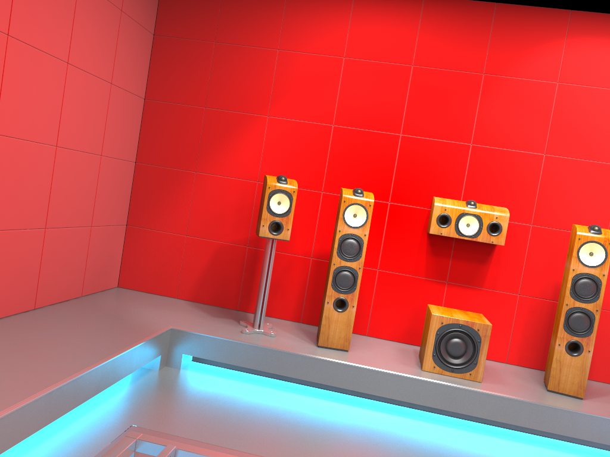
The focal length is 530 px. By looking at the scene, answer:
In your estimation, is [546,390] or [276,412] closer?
[276,412]

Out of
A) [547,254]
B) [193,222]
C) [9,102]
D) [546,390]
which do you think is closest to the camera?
[9,102]

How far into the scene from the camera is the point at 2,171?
2770mm

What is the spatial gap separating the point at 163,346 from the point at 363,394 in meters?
1.28

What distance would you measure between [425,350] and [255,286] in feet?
4.59

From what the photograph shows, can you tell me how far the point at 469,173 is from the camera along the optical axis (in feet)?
12.3

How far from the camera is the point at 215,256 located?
4074 mm

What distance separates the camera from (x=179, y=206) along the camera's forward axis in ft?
13.5

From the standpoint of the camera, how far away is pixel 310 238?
395cm

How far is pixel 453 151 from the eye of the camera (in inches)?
149

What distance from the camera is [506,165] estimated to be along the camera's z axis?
3718 millimetres

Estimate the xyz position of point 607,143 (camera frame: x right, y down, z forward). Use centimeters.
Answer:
(207, -58, 361)

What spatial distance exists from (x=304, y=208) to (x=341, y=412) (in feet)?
5.03

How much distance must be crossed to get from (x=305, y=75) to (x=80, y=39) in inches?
60.8

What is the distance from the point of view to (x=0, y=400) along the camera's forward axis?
198 centimetres

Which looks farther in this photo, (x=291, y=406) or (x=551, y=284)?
(x=551, y=284)

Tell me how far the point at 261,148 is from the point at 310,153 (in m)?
0.38

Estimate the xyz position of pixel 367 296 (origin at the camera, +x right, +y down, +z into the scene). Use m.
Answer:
(0.46, 0.50, 3.90)

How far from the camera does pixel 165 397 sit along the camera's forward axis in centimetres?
285

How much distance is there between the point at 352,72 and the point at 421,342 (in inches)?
78.1

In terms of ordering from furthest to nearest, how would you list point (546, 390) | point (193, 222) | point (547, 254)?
1. point (193, 222)
2. point (547, 254)
3. point (546, 390)

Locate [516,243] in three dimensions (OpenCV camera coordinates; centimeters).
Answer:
(149, 11, 372)

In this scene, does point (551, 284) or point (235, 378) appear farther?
point (551, 284)
